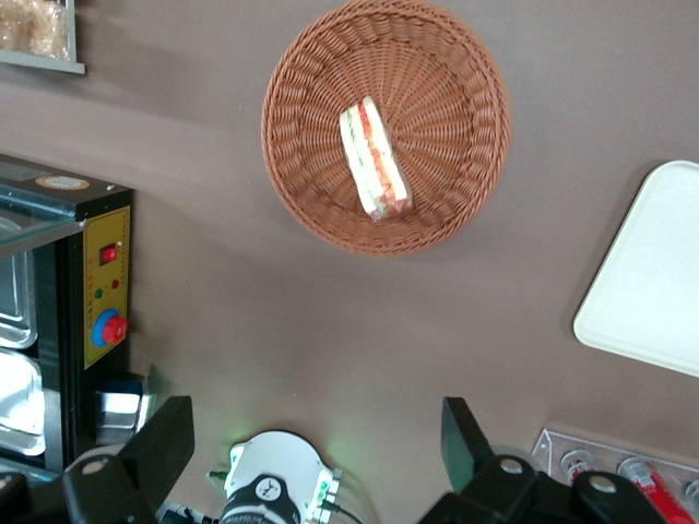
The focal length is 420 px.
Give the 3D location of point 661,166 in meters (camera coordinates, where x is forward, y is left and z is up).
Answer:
(0.516, -0.379, 0.124)

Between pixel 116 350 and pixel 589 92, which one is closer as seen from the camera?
pixel 589 92

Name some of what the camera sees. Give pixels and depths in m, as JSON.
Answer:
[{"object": "basket", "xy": [496, 109], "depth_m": 0.473}, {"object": "black oven", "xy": [105, 289], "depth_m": 0.610}]

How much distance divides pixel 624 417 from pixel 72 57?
3.072 ft

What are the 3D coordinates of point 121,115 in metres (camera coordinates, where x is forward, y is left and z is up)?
(0.592, 0.324, 0.215)

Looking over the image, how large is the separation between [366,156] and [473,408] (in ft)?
1.451

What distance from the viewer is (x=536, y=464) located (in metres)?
0.684

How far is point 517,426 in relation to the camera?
2.219 feet

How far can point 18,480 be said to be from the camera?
0.333 feet

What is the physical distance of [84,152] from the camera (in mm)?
618

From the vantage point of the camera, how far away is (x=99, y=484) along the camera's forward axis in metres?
0.098

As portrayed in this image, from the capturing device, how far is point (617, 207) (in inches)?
21.38

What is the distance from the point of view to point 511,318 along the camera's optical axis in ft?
2.018

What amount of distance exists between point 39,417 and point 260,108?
0.589 m

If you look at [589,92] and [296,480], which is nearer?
[589,92]

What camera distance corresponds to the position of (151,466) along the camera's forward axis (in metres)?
0.117

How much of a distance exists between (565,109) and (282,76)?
1.126 ft

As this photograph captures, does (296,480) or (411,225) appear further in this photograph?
(296,480)
